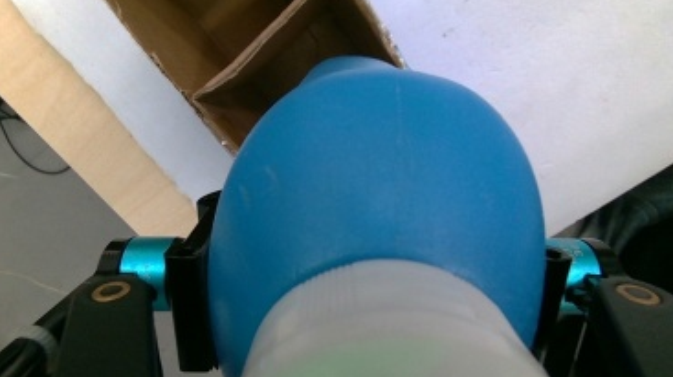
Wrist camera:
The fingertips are 274 millimetres off the table.
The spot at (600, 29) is 0 millimetres above the table.
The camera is 379 millimetres above the table.
